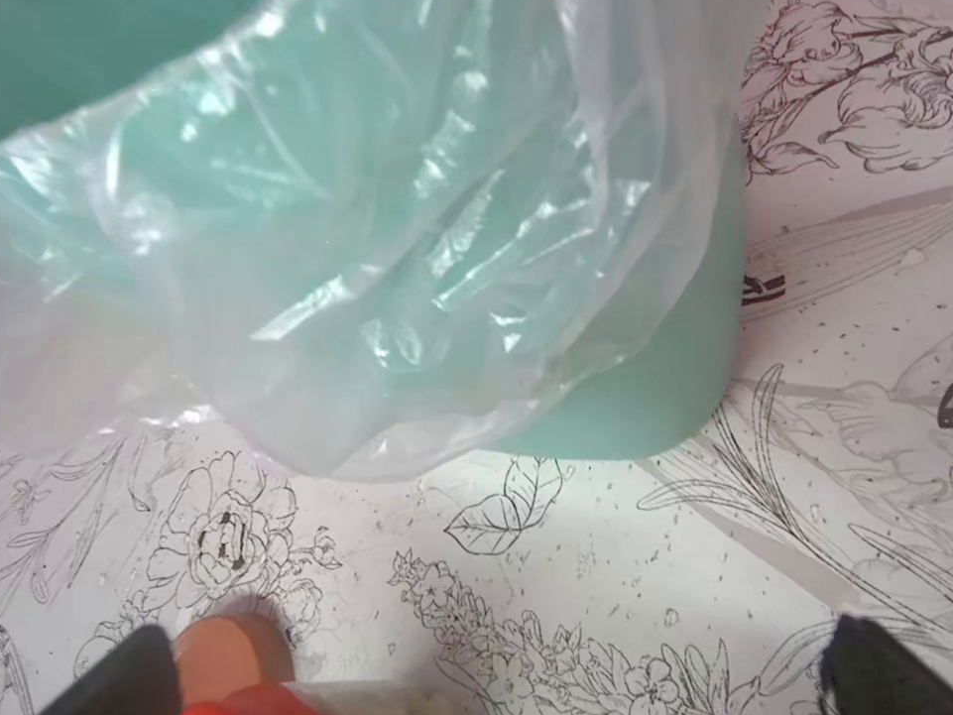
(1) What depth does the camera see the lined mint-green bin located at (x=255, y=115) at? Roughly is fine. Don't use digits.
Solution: nine centimetres
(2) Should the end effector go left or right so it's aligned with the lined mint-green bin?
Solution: left
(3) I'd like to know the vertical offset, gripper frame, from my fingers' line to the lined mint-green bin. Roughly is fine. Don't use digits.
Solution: up by seven centimetres
